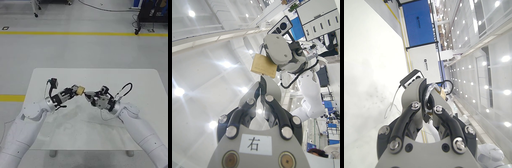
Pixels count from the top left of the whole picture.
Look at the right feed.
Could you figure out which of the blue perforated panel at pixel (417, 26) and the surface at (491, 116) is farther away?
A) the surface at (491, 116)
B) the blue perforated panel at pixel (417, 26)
A
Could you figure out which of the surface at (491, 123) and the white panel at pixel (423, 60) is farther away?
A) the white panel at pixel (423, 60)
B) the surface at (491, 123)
B
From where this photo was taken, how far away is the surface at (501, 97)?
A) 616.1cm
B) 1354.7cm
A
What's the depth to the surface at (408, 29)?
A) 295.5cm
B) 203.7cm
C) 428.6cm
A
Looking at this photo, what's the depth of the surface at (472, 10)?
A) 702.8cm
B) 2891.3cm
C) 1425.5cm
A
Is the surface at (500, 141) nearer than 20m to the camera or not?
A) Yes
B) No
A
